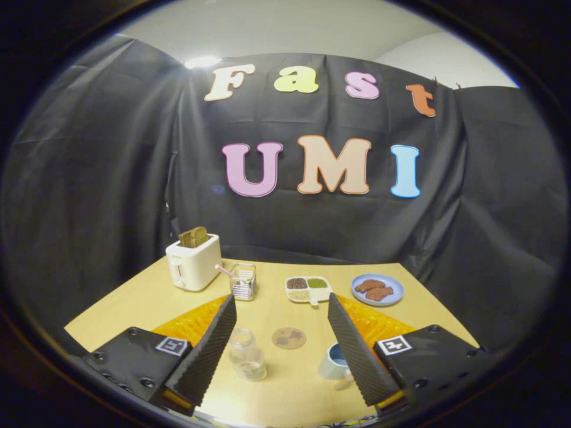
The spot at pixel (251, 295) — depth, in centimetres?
50.6 cm
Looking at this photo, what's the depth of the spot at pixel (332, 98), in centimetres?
76.5 cm
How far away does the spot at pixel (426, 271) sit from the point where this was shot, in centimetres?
82.4 cm
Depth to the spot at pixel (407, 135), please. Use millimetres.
765 mm
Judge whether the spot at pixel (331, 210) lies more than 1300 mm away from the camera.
no
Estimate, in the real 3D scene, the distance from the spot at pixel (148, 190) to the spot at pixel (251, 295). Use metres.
0.742 m
